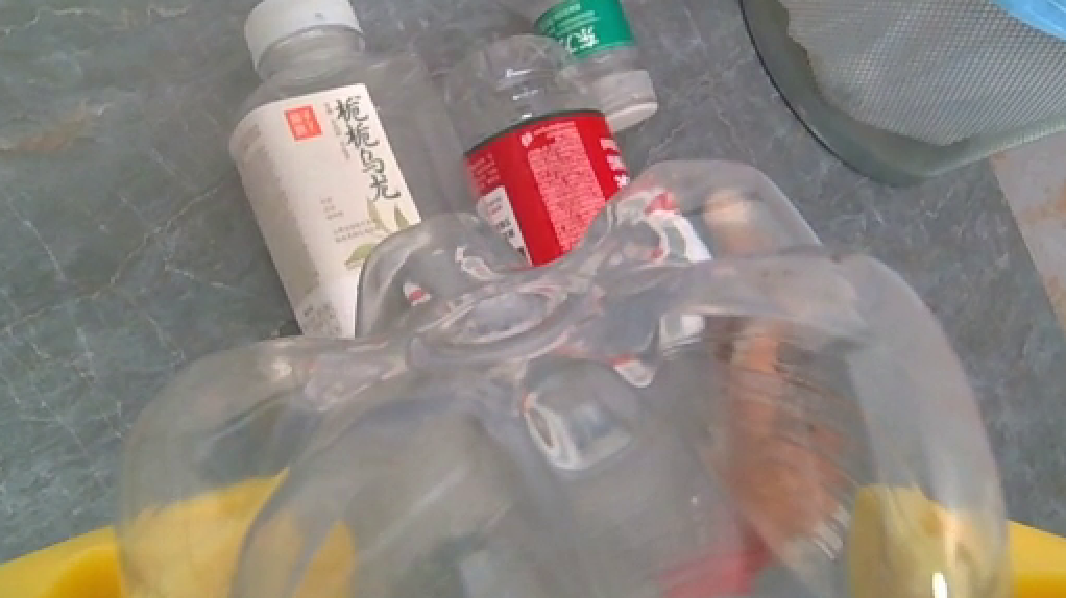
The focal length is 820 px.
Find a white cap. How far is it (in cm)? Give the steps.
Pixel: (299, 9)
Edge pixels: (245, 36), (350, 2)
Size in the image = √((350 - 245)² + (36 - 2)²) = 110 px
Real size ≈ 3.9 cm
Distance = focal length · real size / size in the image = 820 · 3.9 / 110 = 29.1 cm
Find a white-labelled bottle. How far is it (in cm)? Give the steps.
Pixel: (345, 144)
Edge pixels: (247, 191), (445, 113)
Size in the image = √((445 - 247)² + (191 - 113)²) = 213 px
Real size ≈ 7.3 cm
Distance = focal length · real size / size in the image = 820 · 7.3 / 213 = 28.1 cm
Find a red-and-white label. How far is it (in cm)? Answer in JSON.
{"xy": [543, 176], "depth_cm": 30.4}
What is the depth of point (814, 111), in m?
0.491
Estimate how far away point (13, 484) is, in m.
0.229
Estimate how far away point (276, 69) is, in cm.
28.4
